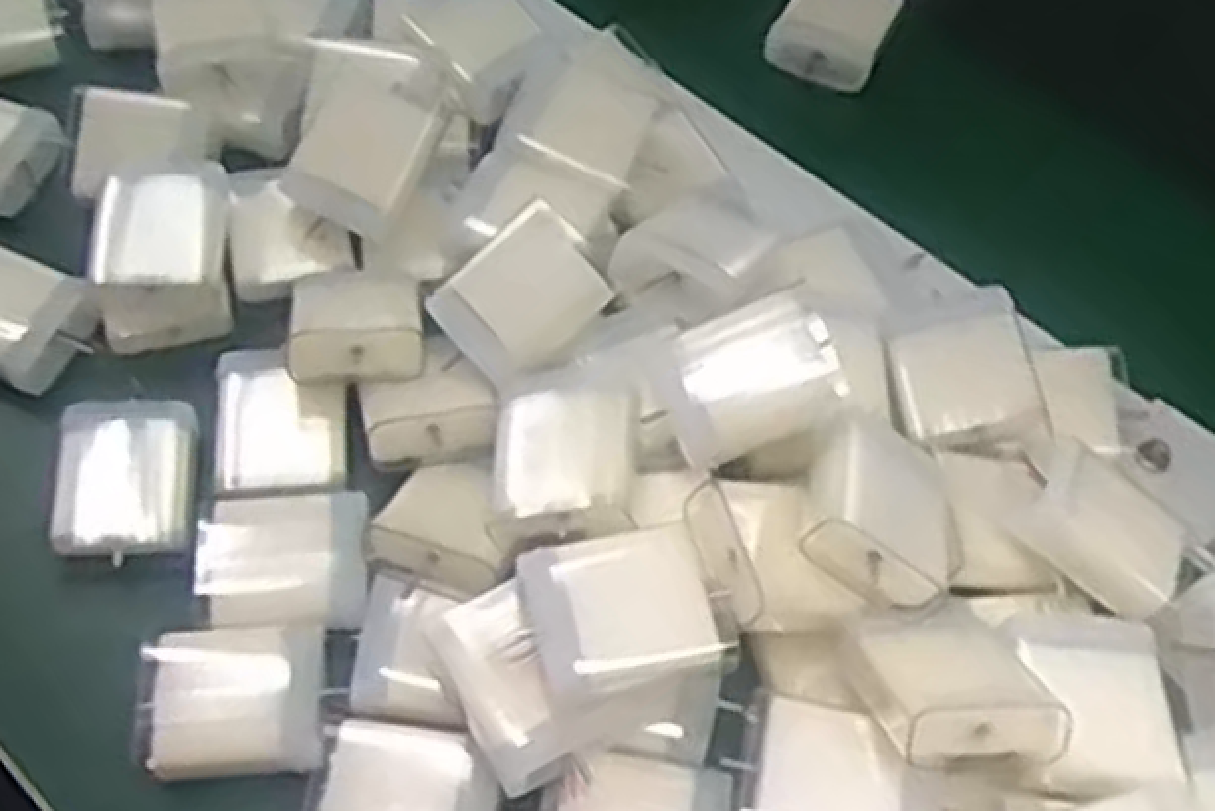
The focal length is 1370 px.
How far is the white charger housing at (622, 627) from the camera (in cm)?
38.0
